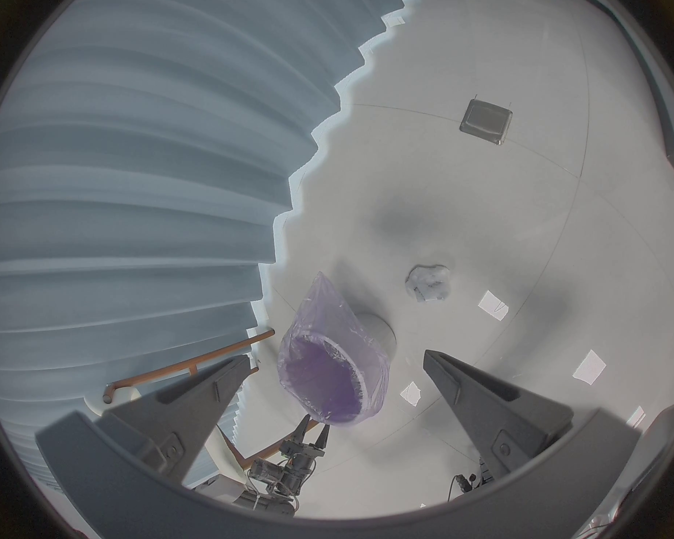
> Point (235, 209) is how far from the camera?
About 57.1 cm from the camera.
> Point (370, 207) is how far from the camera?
About 51.9 cm from the camera.
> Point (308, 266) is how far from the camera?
About 67.5 cm from the camera.
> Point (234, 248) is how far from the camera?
About 59.1 cm from the camera.
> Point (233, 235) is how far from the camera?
About 58.1 cm from the camera.
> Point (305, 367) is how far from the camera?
About 40.1 cm from the camera.
